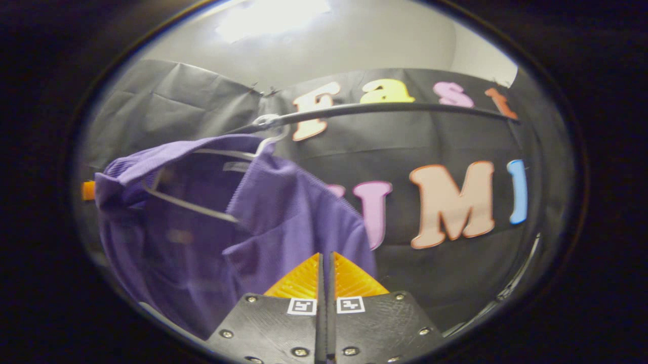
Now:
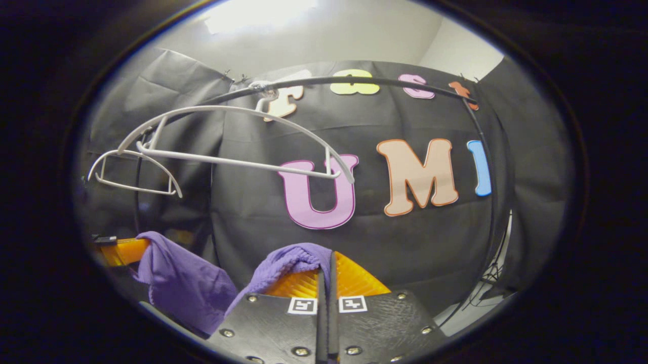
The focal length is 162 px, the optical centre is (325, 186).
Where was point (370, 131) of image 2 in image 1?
[404, 154]
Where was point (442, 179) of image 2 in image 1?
[479, 208]
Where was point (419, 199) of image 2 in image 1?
[451, 231]
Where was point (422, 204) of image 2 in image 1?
[453, 236]
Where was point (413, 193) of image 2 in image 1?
[445, 225]
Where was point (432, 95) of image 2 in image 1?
[470, 107]
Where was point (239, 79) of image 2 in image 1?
[268, 92]
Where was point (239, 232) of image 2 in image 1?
hidden
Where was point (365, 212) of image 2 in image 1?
[394, 241]
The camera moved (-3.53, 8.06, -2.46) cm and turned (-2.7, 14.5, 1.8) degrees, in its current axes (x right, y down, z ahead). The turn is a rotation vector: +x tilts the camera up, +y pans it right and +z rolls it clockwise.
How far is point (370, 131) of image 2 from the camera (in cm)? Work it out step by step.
Match in image 1: (404, 154)
Lens distortion: too large to triangulate
Depth ≈ 56.2 cm
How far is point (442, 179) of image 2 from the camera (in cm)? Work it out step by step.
Match in image 1: (479, 208)
Lens distortion: too large to triangulate
Depth ≈ 50.4 cm
